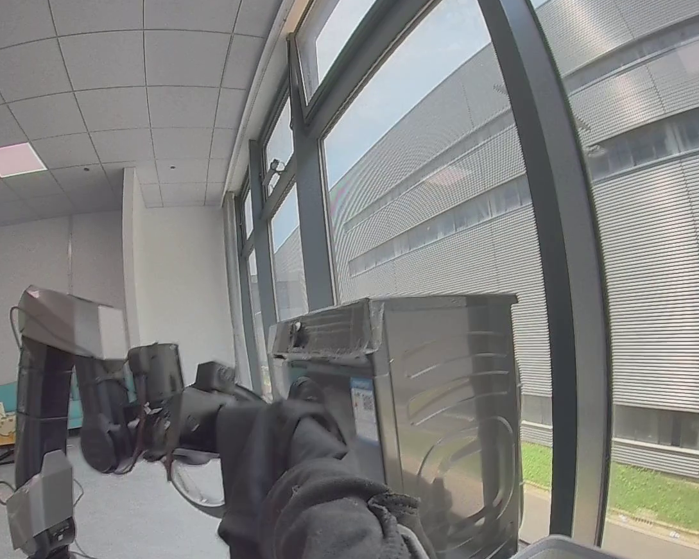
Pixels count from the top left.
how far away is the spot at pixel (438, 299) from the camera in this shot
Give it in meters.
approximately 0.614 m
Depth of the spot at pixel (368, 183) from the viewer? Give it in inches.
approximately 67.9 in
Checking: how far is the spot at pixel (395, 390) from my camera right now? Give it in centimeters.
approximately 53.9 cm
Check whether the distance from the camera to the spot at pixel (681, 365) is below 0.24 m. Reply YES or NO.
NO
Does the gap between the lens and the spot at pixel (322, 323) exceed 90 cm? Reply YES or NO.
NO
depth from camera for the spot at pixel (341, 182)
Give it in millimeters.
approximately 2013 mm
